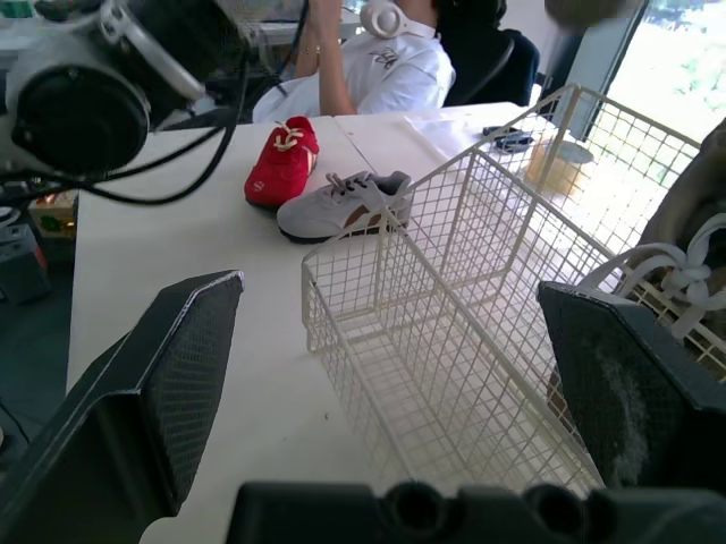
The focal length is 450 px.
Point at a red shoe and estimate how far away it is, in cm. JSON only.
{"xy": [280, 172], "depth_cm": 54.9}
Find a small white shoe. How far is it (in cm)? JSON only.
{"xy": [313, 218], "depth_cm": 49.8}
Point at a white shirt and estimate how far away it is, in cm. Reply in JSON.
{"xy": [404, 73], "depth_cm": 95.4}
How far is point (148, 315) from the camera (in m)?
0.072
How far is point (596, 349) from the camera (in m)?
0.078
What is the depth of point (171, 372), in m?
0.066
